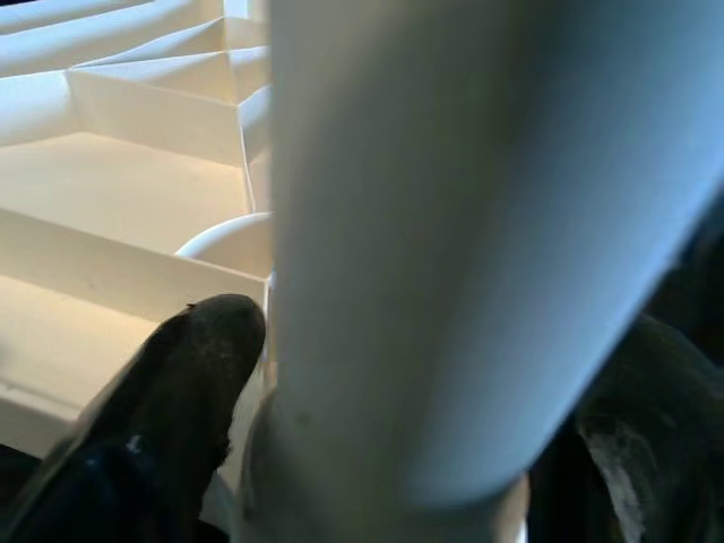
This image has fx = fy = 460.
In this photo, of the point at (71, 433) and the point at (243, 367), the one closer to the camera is the point at (71, 433).
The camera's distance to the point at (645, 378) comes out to 6.5 cm.
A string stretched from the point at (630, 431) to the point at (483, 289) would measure 3.6 cm.
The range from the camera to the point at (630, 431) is 6.6 cm.
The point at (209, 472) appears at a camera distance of 6.9 cm.
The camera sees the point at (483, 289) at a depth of 5.2 cm.
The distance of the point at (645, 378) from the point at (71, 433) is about 8.0 cm.
